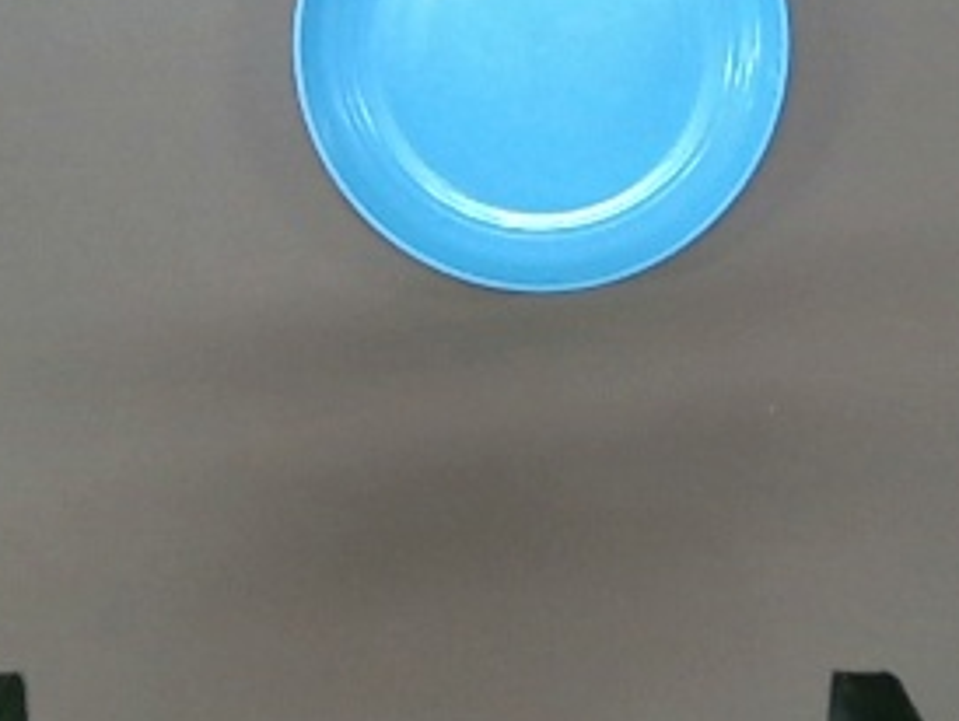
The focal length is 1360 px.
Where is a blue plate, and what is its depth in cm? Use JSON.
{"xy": [544, 1], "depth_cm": 55.7}
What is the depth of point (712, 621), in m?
0.603
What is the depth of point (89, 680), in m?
0.605
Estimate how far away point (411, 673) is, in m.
0.605
